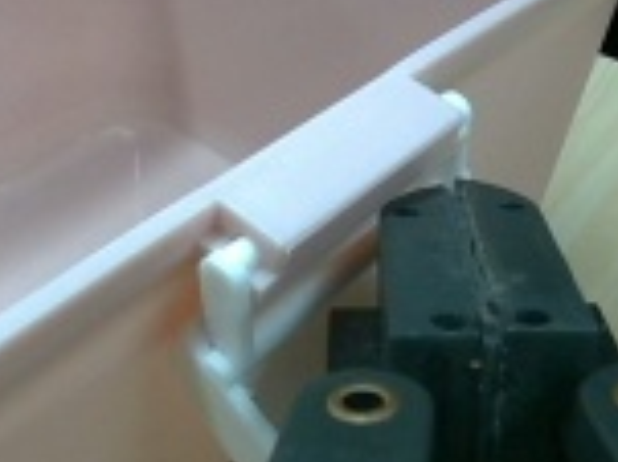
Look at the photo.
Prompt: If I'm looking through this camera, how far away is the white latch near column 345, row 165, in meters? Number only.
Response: 0.099

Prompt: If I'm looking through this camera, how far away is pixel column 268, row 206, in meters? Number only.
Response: 0.093

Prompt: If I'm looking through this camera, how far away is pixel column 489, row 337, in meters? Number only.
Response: 0.075

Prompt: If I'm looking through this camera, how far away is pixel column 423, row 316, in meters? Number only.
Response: 0.079

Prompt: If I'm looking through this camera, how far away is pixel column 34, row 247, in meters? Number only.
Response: 0.263

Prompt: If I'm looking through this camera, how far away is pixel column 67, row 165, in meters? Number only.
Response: 0.290

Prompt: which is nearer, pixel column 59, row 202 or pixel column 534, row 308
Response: pixel column 534, row 308

